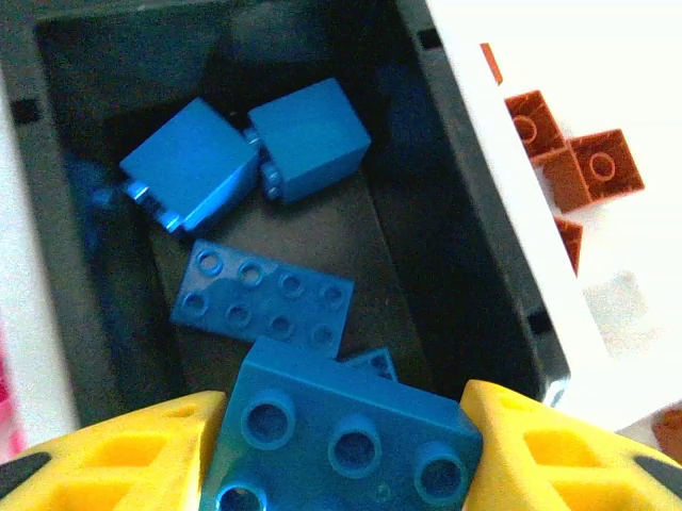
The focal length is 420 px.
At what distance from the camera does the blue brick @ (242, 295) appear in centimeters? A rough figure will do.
16

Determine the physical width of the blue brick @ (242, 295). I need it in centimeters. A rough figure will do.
3

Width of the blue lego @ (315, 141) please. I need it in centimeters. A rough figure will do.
4

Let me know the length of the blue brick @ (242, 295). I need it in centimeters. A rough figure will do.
6

